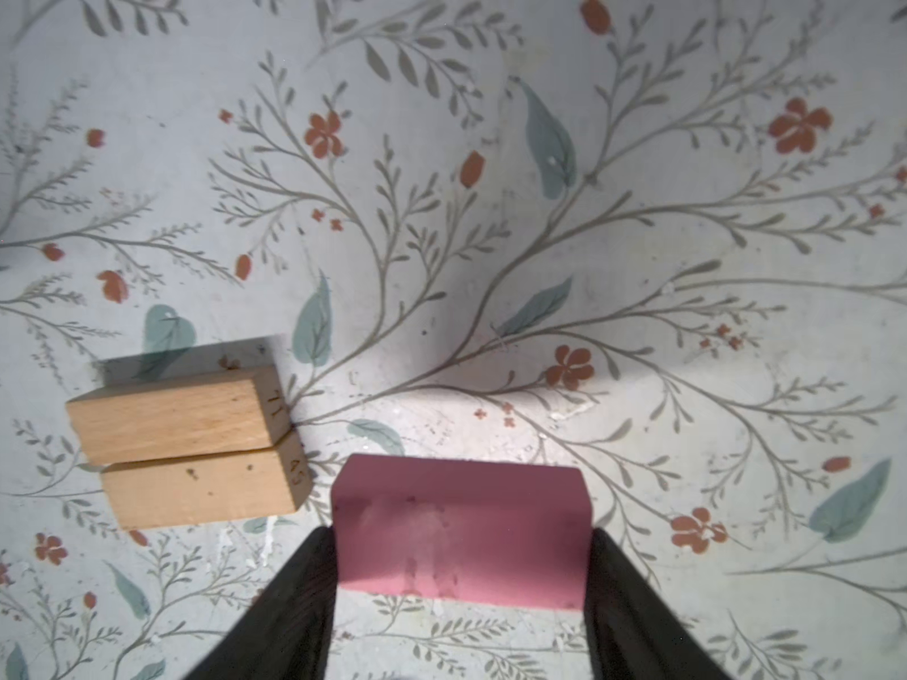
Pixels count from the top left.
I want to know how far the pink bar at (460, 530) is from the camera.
8.8 cm.
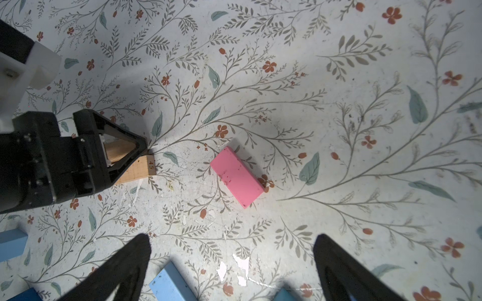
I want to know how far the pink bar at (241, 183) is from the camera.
17.9 cm.
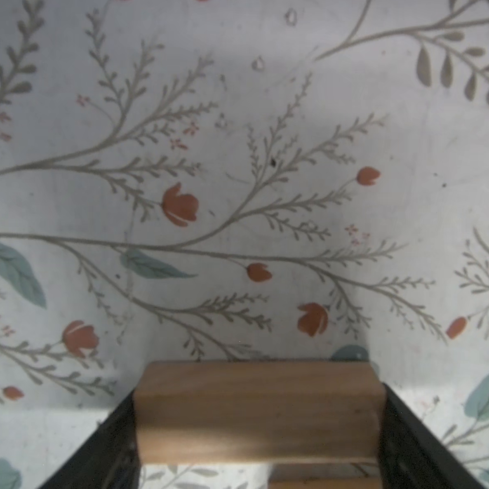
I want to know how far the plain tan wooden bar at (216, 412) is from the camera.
8.3 cm.
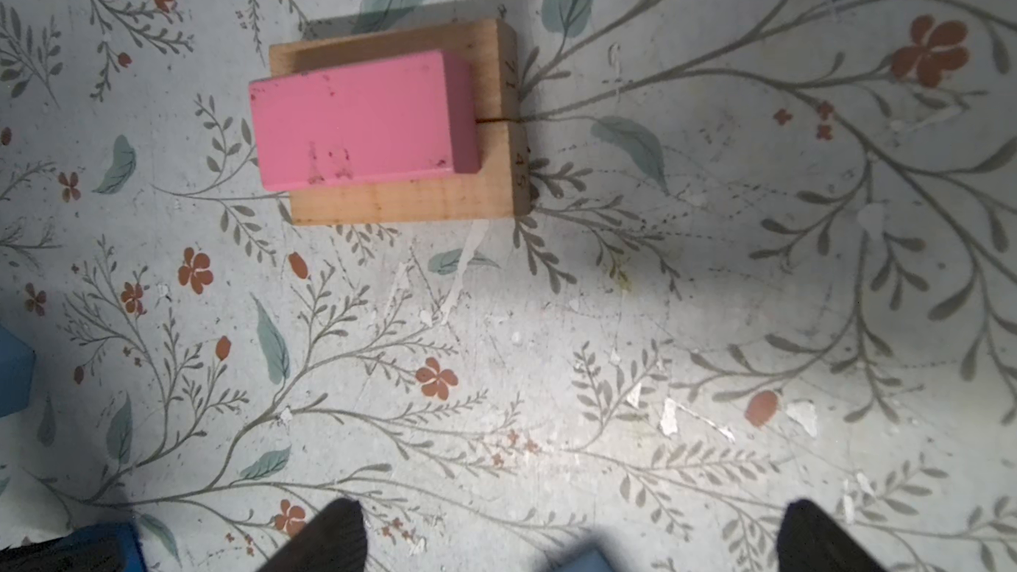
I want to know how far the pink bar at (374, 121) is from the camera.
12.7 cm.
